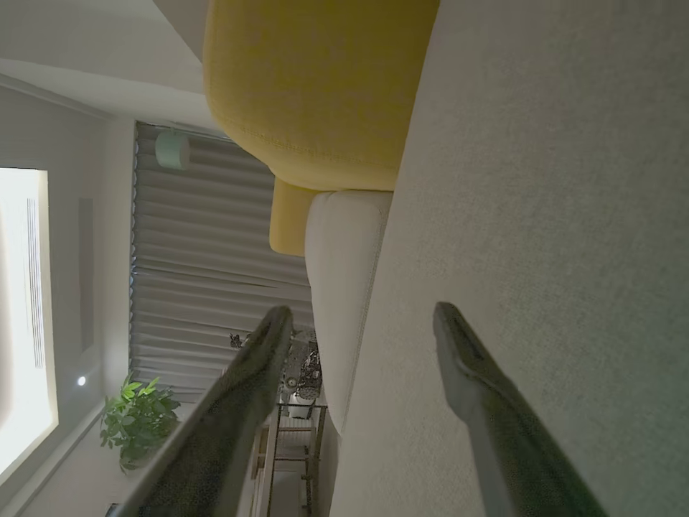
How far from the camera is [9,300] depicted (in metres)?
2.647

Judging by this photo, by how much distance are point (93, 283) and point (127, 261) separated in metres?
0.405

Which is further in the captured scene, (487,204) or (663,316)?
(487,204)

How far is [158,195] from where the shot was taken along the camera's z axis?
3.759 meters

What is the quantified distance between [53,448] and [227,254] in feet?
8.025

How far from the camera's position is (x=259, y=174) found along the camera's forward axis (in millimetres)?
3797

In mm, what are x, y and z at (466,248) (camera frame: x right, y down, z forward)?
(81, -6, 233)

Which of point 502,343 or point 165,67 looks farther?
point 165,67

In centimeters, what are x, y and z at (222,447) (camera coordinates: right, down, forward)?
(-2.3, 3.6, 6.5)

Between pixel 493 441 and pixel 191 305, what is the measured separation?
14.200 feet

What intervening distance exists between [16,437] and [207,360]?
69.13 inches

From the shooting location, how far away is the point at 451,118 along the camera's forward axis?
0.967ft

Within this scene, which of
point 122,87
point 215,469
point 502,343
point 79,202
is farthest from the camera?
point 79,202

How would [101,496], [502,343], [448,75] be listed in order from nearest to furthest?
[502,343], [448,75], [101,496]

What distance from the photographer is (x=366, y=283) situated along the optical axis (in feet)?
2.310

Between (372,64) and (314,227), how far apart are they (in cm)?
153.6

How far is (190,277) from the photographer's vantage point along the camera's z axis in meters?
3.937

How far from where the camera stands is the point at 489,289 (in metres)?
0.201

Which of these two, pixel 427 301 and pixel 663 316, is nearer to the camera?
pixel 663 316

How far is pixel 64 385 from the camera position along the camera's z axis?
342.5 centimetres

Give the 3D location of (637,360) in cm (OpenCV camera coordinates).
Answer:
(10.8, 3.7, 12.1)

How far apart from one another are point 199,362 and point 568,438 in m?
4.520

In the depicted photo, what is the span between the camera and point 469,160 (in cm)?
25.0
